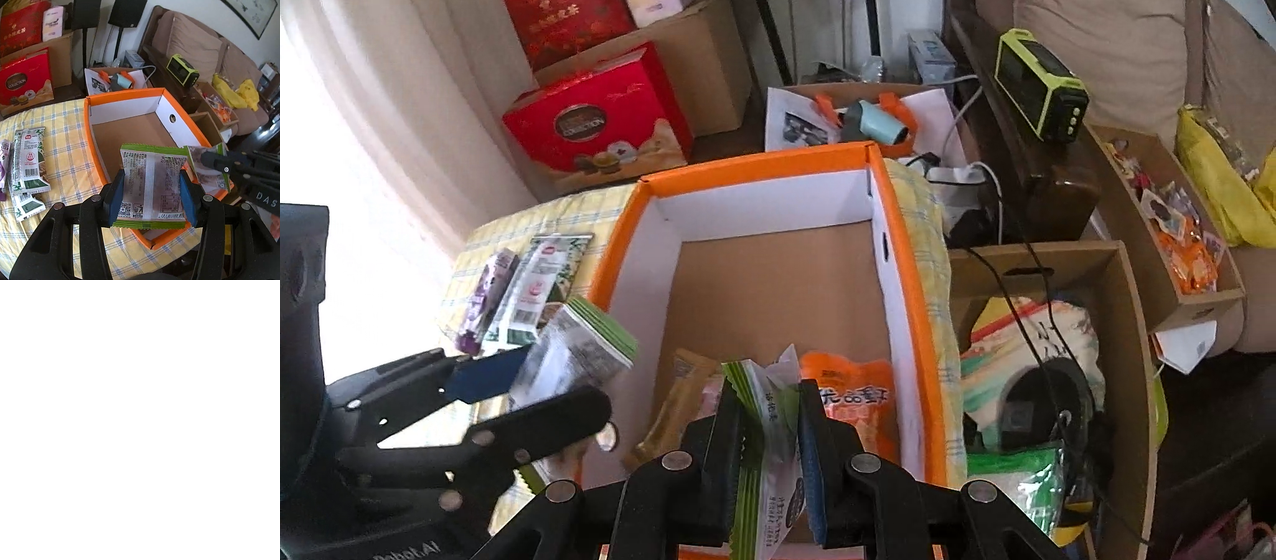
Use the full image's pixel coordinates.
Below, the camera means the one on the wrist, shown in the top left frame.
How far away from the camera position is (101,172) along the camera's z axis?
0.504 ft

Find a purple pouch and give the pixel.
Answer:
[0,170]

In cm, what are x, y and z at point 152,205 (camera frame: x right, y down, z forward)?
(0.9, 5.4, 9.9)

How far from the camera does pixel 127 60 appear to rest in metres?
0.861

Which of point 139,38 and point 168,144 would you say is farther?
point 139,38

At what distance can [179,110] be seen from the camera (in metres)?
0.259

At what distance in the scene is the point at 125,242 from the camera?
0.161 m

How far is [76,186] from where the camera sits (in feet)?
0.644

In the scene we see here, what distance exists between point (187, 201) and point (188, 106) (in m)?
0.479

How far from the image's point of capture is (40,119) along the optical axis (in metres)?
0.244

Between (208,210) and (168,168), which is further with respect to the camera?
(168,168)

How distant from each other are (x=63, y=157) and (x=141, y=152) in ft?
0.580

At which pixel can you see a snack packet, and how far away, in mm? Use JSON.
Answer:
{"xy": [152, 183], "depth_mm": 106}

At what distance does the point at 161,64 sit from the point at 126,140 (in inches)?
21.05

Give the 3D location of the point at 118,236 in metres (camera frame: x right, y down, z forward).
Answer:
(-0.037, 0.149, 0.166)

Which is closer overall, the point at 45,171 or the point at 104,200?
the point at 104,200

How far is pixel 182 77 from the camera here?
489 mm

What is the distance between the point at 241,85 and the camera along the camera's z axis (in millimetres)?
1047

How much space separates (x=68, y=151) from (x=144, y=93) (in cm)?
19.1

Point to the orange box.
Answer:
[92,138]
